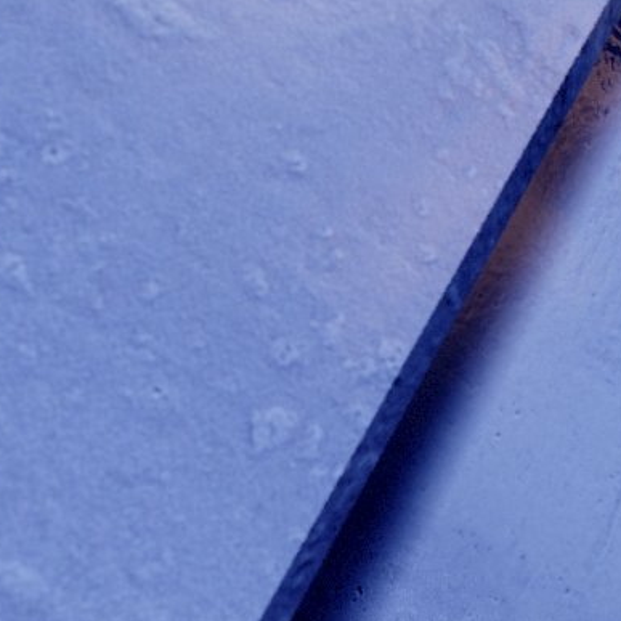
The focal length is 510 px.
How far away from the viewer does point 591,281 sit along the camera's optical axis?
118cm

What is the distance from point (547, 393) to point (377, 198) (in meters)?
0.85

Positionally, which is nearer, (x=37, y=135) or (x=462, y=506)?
(x=37, y=135)

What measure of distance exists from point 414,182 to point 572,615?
3.55ft

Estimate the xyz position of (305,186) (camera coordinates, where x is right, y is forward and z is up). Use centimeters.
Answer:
(0, 44, 11)

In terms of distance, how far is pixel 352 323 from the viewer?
0.44 metres

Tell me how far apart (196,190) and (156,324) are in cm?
11

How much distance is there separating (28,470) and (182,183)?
9.3 inches

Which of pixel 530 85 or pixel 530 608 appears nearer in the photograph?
pixel 530 85

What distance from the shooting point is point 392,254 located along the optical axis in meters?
0.46

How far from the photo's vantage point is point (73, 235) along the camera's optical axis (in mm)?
376

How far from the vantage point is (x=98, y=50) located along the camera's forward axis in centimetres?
39

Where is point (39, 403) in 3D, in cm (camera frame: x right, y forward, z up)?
(-19, 36, -6)

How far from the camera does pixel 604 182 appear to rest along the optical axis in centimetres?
121

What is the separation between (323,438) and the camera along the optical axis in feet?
1.40

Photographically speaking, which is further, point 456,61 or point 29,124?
point 456,61

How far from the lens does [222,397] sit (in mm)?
404

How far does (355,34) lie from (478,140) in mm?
155

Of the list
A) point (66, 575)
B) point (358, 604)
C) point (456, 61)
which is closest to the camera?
point (66, 575)

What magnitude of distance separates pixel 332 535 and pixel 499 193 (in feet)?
1.18

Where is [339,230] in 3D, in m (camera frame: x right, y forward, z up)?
(0.03, 0.44, 0.07)

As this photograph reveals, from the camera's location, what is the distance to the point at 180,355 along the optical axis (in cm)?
40

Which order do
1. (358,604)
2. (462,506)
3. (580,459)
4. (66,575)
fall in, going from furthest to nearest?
(580,459) > (462,506) > (358,604) > (66,575)
